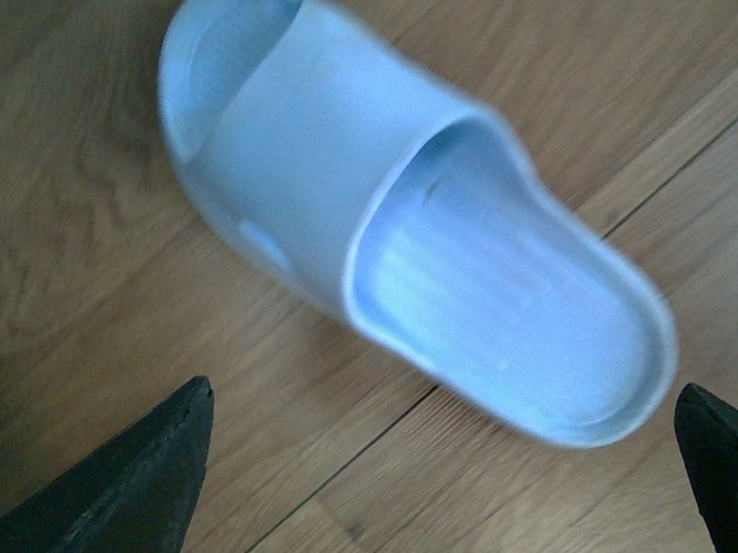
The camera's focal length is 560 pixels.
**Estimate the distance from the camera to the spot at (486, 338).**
22.5 centimeters

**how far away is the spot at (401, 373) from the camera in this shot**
23.1 centimeters

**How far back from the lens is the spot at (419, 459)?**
23.4 centimeters

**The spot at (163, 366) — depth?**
23.8 centimeters

